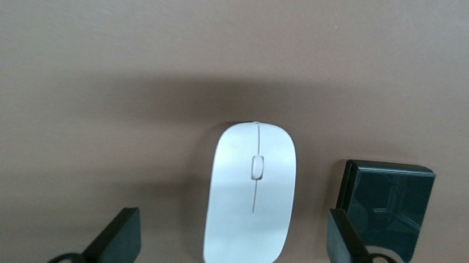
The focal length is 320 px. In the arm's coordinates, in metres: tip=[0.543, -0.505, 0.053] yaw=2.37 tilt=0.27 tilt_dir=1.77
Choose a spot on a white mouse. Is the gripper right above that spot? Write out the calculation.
White mouse: pixel (252, 207)
Going straight down, the gripper lands at: (223, 179)
Offset right in the image ≈ 0.017 m
Offset up in the image ≈ -0.021 m
Image right, in the arm's axes = (cos(yaw), sin(yaw)) = (cos(2.37), sin(2.37)) = (-0.717, 0.697)
Image up, in the arm's axes = (-sin(yaw), cos(yaw)) = (-0.697, -0.717)
Move = offset right * image right + offset up * image up = 0.017 * (-0.717, 0.697) + (-0.021) * (-0.697, -0.717) = (0.002, 0.027) m
New position = tip + move = (0.543, -0.505) + (0.002, 0.027) = (0.545, -0.478) m
Distance to move = sqrt(0.002^2 + 0.027^2) = 0.027 m
Lined up (within 0.02 m)? 0.027 >= 0.02, so no
